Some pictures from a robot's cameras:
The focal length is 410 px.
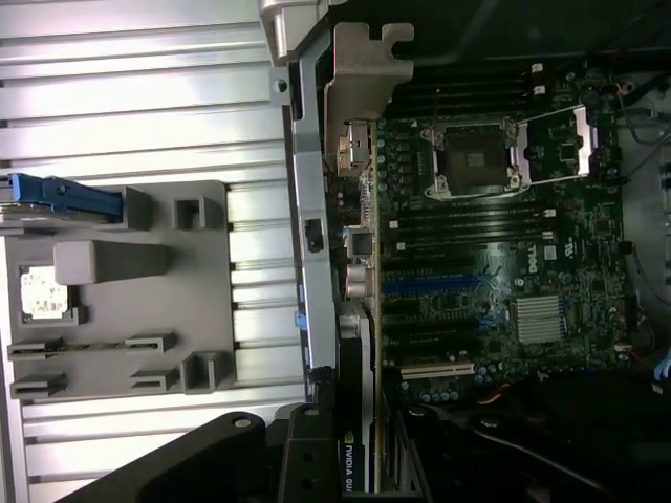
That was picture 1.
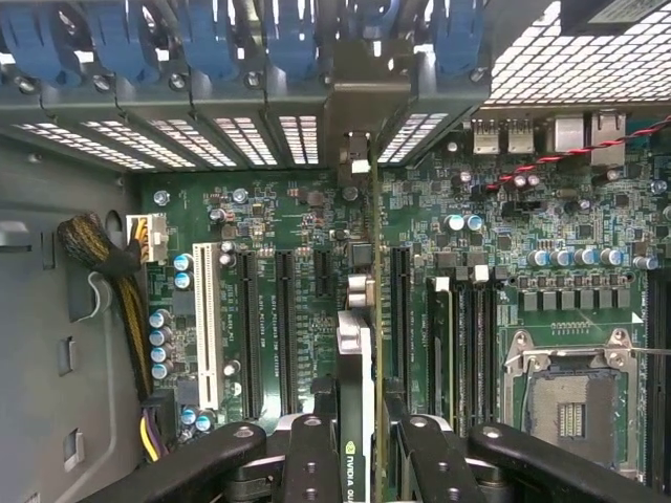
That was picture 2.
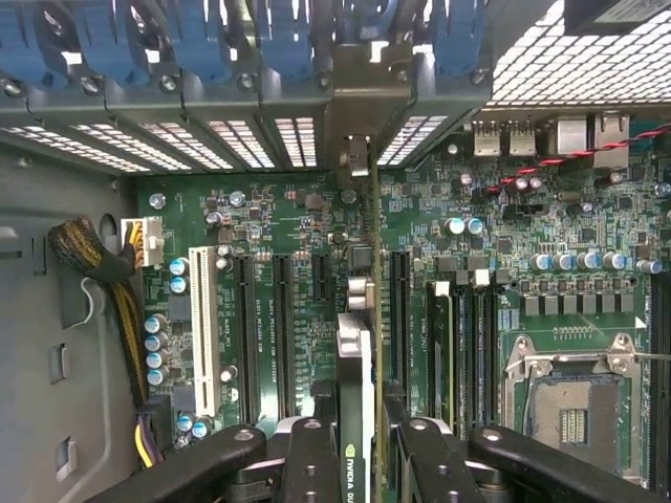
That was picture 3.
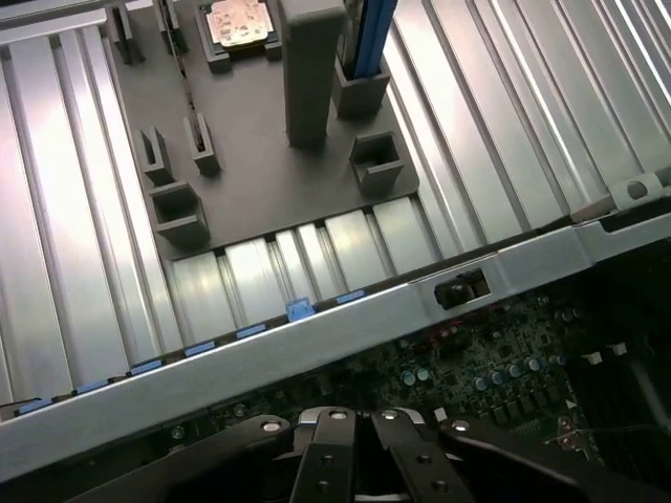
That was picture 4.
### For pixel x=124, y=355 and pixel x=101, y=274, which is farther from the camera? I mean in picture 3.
pixel x=124, y=355

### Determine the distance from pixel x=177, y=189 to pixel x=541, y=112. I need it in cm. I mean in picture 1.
36.3 cm

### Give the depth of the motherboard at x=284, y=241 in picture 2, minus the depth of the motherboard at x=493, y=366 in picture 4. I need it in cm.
-6.8 cm

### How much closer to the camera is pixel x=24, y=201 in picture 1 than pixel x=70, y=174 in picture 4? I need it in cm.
7.3 cm

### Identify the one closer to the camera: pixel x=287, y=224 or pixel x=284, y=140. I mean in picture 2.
pixel x=284, y=140

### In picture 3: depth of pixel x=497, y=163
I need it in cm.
21.7 cm

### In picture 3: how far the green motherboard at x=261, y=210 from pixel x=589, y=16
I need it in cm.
16.3 cm

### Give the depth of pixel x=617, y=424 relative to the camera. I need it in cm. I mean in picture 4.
28.7 cm

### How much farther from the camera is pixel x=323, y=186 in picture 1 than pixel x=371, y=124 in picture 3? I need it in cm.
11.0 cm

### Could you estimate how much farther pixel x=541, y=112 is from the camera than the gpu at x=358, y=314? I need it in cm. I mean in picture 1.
24.8 cm

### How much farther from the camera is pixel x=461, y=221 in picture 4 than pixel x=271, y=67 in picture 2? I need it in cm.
22.5 cm

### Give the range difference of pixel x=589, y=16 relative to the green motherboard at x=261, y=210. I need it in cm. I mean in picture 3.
-13.3 cm

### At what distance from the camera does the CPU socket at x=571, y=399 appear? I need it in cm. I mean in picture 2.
22.8 cm

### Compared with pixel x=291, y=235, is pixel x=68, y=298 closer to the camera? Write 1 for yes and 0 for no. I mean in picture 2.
1

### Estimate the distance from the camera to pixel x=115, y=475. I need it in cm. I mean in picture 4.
21.2 cm

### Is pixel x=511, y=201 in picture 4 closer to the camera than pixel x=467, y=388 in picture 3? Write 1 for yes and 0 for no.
0

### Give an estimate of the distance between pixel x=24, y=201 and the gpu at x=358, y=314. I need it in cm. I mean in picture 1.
23.0 cm

